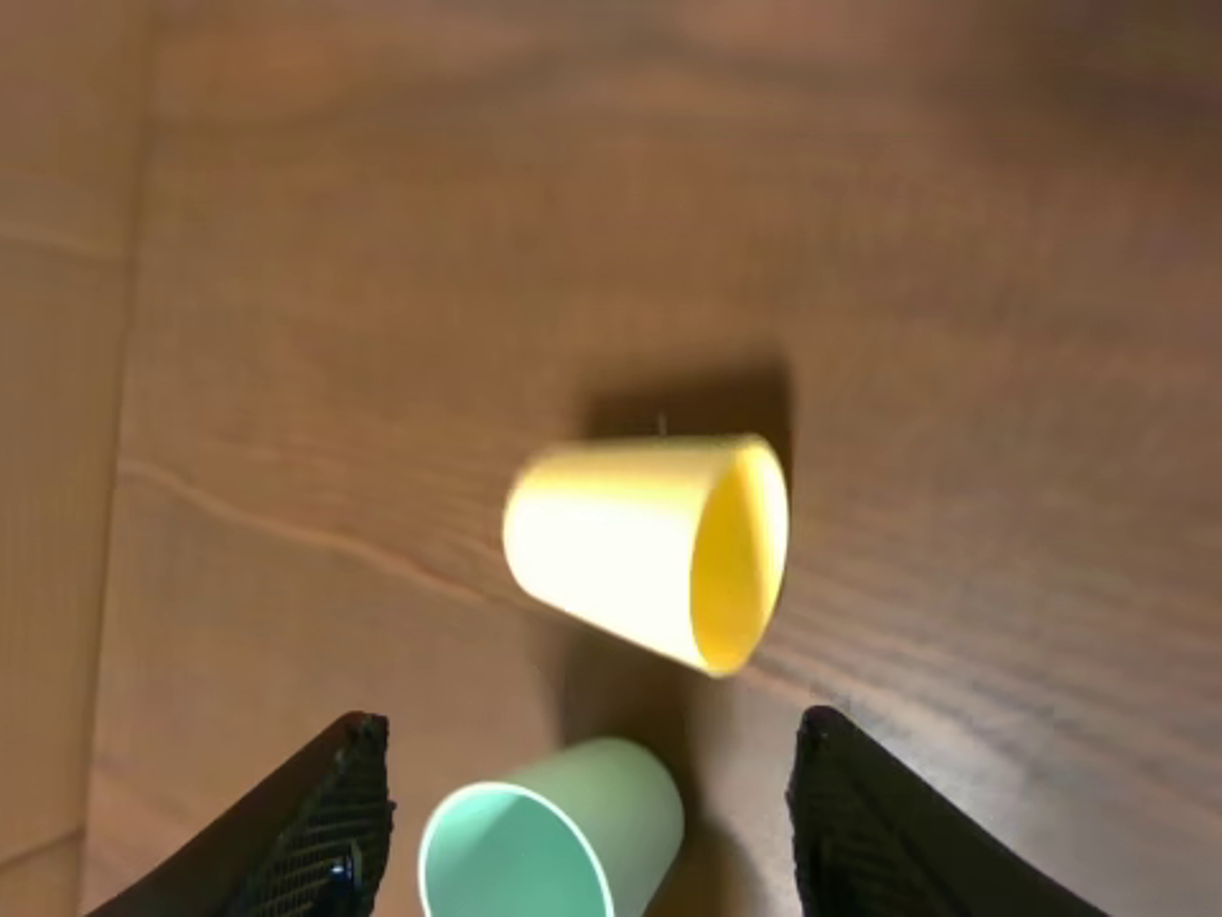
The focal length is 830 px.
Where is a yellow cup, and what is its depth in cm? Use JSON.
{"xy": [647, 523], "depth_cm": 26.2}
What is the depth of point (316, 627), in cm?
43.8
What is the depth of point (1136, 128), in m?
0.26
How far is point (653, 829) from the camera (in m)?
0.30
